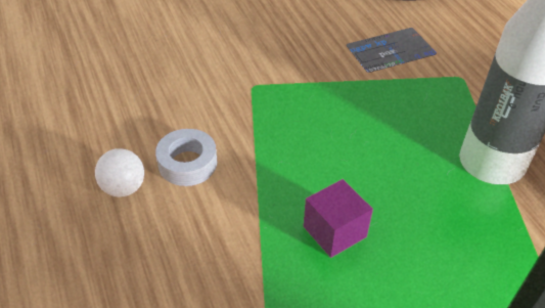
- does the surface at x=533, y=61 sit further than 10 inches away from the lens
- Yes
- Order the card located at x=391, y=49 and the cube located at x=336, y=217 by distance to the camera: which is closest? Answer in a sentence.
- The card located at x=391, y=49 and the cube located at x=336, y=217 differ in depth, and the closer of them is the cube.
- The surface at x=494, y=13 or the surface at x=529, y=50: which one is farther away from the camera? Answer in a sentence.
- Of the pair the surface at x=494, y=13 and the surface at x=529, y=50, the one farther out is the surface at x=494, y=13.
